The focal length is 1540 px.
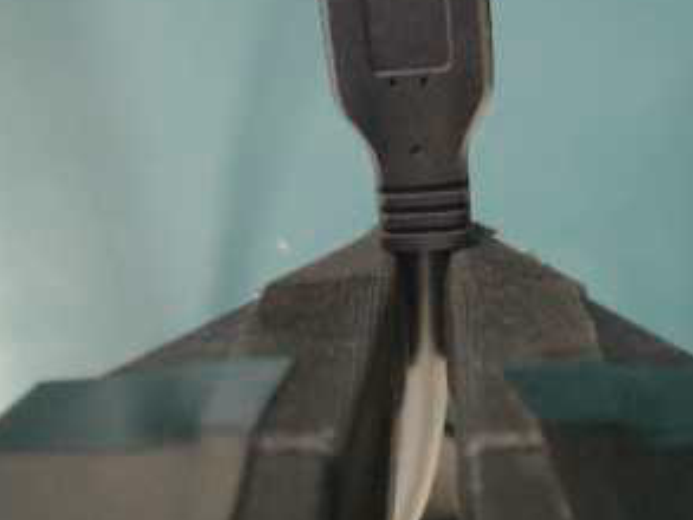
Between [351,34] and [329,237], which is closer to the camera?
[351,34]

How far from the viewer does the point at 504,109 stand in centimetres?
34.0

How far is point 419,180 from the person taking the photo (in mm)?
154

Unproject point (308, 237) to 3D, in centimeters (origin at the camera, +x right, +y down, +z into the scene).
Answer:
(-0.8, -0.5, 34.4)

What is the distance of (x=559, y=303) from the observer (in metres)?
0.12

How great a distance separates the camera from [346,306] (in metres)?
0.12

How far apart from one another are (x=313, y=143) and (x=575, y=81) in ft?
0.20

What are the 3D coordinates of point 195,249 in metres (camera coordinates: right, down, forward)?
(-0.033, -0.002, 0.341)

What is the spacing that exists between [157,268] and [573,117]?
99 mm

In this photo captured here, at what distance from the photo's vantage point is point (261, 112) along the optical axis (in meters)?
0.33

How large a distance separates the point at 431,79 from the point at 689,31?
7.97 inches

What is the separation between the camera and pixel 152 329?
349mm

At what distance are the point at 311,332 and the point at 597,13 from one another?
0.23 m

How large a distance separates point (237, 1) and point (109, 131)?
0.04m

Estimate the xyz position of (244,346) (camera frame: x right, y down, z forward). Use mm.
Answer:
(-7, 6, 112)

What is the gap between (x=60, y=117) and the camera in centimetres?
32.1

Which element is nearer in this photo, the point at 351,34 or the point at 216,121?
the point at 351,34

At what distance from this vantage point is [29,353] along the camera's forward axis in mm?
347

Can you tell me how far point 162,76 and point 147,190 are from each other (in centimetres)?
2.6

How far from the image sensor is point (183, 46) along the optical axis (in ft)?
1.04

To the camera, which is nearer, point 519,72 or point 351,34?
point 351,34
